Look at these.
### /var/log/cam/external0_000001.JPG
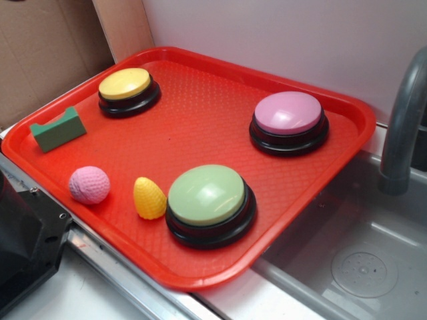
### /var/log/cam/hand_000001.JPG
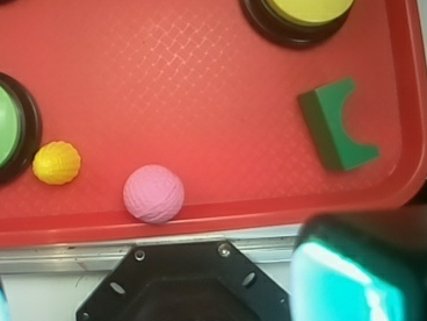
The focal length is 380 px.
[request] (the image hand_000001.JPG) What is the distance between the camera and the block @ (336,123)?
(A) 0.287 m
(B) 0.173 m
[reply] A
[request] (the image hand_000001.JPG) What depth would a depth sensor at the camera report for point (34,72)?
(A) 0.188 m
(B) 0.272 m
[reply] B
